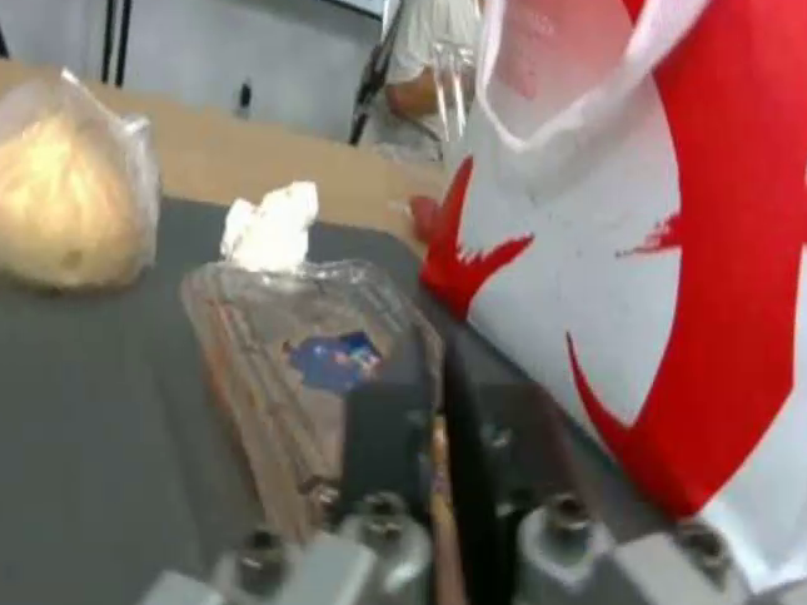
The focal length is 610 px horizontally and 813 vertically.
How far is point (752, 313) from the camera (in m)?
0.26
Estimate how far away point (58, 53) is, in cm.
241.6
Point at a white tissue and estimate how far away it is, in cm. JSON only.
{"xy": [264, 238], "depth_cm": 33.3}
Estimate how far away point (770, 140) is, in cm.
24.3
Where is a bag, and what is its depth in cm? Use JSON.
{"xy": [710, 223], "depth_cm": 26.5}
